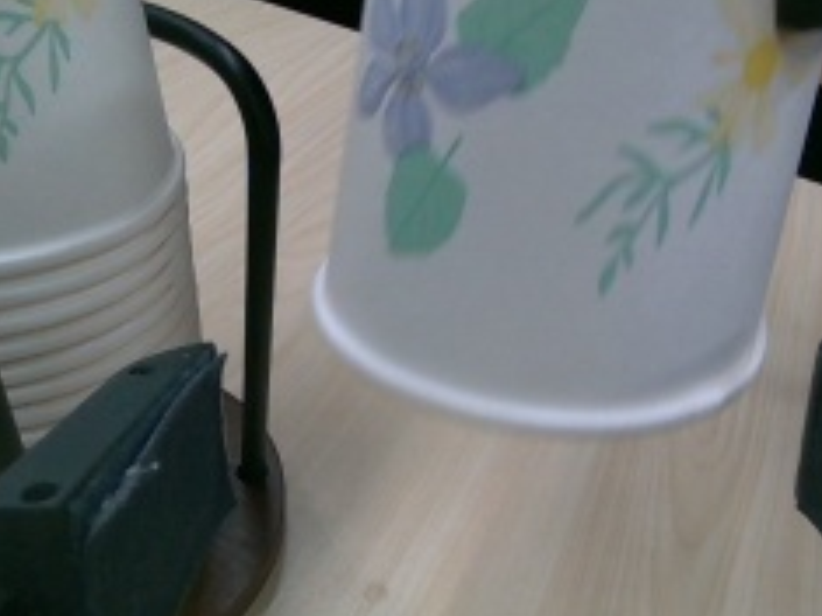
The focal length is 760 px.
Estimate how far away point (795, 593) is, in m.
0.23
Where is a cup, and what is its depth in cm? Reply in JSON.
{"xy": [582, 106], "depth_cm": 8.0}
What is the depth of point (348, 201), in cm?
9.7
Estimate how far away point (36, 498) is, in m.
0.06
